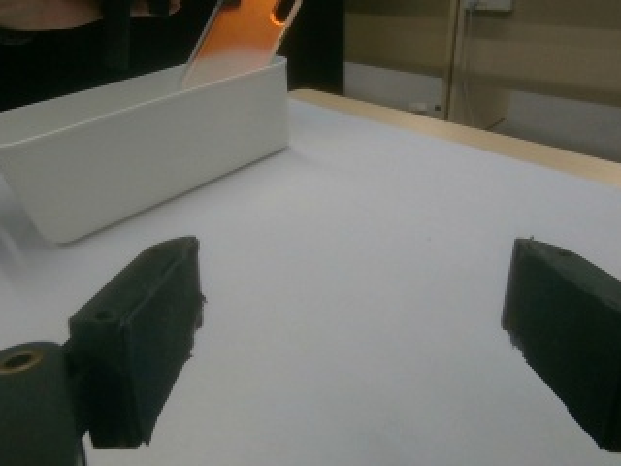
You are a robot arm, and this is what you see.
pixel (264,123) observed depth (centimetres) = 43.0
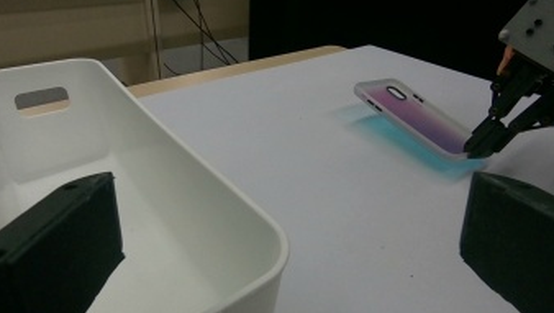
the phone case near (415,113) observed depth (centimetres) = 38.9
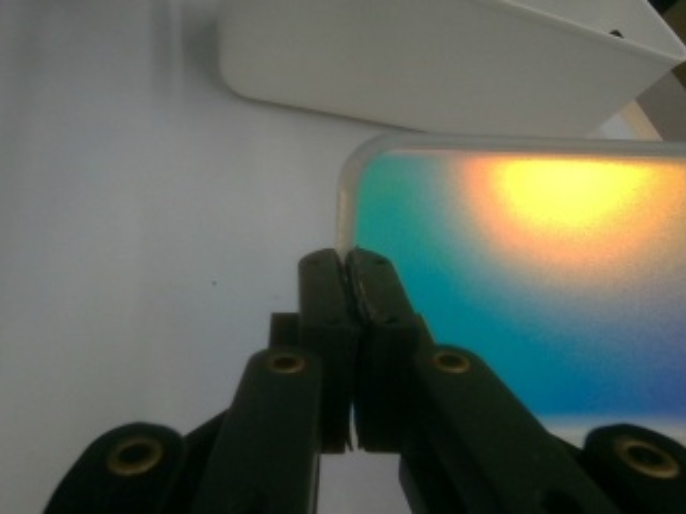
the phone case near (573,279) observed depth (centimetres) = 10.2
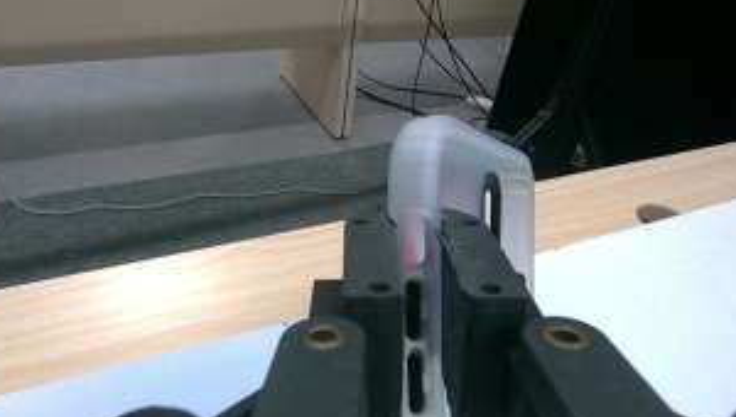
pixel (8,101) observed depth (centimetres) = 176.6
